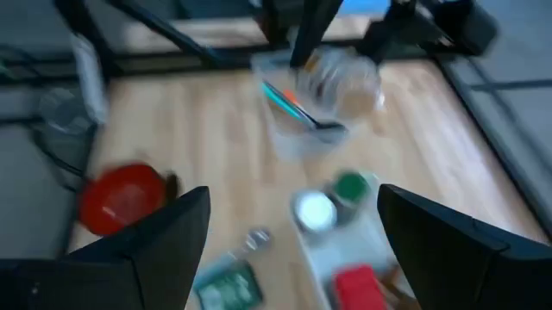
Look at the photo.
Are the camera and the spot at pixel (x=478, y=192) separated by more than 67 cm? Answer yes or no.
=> no
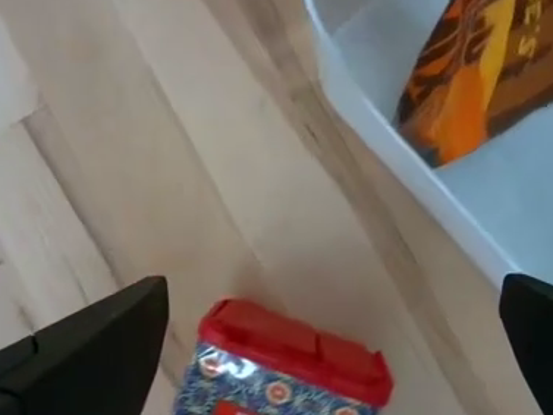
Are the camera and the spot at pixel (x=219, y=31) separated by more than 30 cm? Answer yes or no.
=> no
